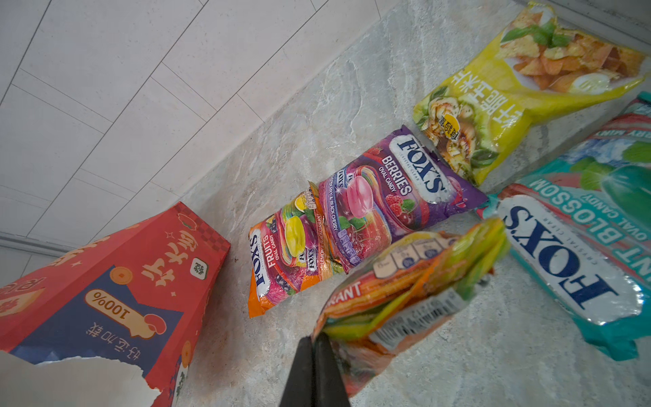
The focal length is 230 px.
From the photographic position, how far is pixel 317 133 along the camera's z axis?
0.405m

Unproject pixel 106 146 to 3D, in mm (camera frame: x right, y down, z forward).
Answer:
(-466, -155, 512)

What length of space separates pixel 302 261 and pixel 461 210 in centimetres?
18.0

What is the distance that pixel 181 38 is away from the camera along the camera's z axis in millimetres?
402

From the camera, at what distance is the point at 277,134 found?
18.66 inches

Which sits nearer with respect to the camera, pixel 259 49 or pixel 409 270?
pixel 409 270

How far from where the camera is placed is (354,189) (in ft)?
0.912

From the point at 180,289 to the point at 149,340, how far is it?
6.9 cm

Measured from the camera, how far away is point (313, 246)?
28.6 centimetres

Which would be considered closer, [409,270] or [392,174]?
[409,270]

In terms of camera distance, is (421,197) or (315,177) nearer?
(421,197)

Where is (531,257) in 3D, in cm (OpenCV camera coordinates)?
(16.7, 2.7, 17.5)

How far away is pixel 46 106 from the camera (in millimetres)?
431

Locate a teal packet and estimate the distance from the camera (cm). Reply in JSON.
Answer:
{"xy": [580, 247], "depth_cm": 15.7}

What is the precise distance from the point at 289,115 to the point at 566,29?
1.275 feet

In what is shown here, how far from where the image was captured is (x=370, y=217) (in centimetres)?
25.1

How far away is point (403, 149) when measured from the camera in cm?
26.1
